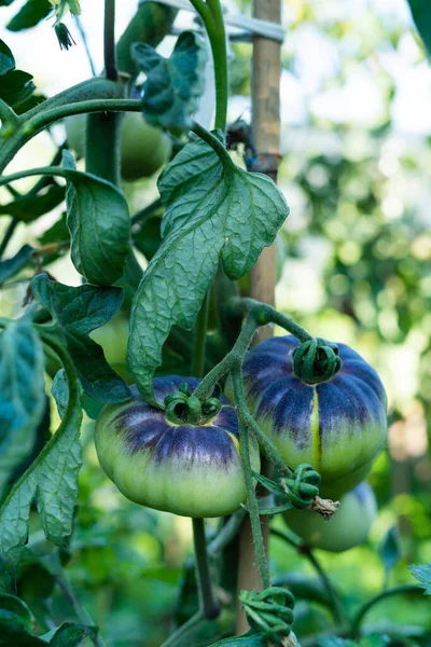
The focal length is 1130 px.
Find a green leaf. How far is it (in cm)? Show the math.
Position in the image: (199, 247)
Edge pixels: (135, 376), (238, 169)
Size in pixels = sqrt((238 - 135)^2 + (376 - 169)^2) = 231 px
True size: about 10.2 cm
Distance = focal length * true size / size in pixels = 1130 * 10.2 / 231 = 49.9 cm
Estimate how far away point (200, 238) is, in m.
0.498
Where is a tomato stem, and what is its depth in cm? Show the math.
Position in the image: (204, 572)
Edge pixels: (196, 519), (210, 619)
Size in pixels = sqrt((210 - 196)^2 + (619 - 519)^2) = 101 px
True size: about 5.5 cm
Distance = focal length * true size / size in pixels = 1130 * 5.5 / 101 = 61.5 cm
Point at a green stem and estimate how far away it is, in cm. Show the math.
Position in the image: (251, 492)
Edge pixels: (234, 371), (264, 587)
Size in pixels = sqrt((264 - 234)^2 + (587 - 371)^2) = 218 px
True size: about 9.1 cm
Distance = focal length * true size / size in pixels = 1130 * 9.1 / 218 = 47.2 cm
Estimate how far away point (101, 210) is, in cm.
48.2
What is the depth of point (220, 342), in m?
0.662
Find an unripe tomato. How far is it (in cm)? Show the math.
Position in the image: (172, 455)
Edge pixels: (97, 423), (244, 485)
Size in pixels = sqrt((244 - 97)^2 + (485 - 423)^2) = 160 px
True size: about 6.8 cm
Distance = focal length * true size / size in pixels = 1130 * 6.8 / 160 = 48.0 cm
